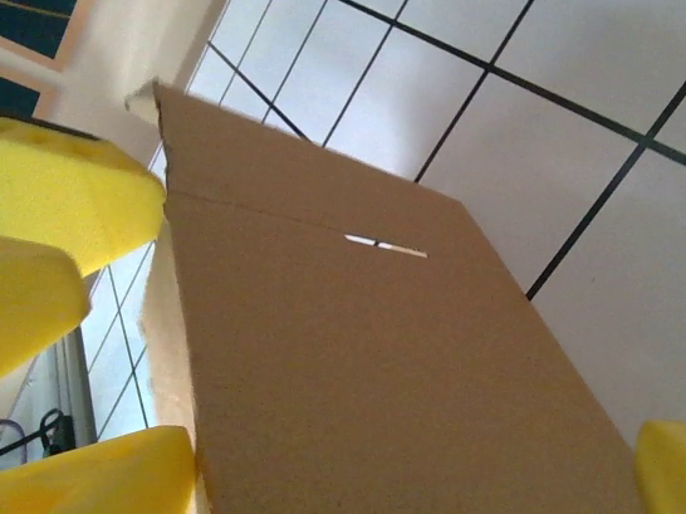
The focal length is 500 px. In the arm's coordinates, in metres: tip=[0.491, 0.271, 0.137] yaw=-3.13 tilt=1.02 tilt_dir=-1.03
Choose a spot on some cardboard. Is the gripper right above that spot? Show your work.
Cardboard: at (392, 411)
Spot straight below the gripper: (584, 449)
Error right in the image: about -0.018 m
Error up in the image: about 0.009 m
Image right, in the arm's axes = (cos(yaw), sin(yaw)) = (cos(-3.13), sin(-3.13)) = (-1.000, -0.012)
Image up, in the arm's axes = (-sin(yaw), cos(yaw)) = (0.012, -1.000)
Move = error right * image right + error up * image up = -0.018 * (-1.000, -0.012) + 0.009 * (0.012, -1.000) = (0.018, -0.009) m
New position = tip + move = (0.491, 0.271) + (0.018, -0.009) = (0.509, 0.262) m
Distance to move = sqrt(0.018^2 + (-0.009)^2) = 0.02012 m
Lined up (within 0.02 m)? 0.02012 >= 0.02, so no
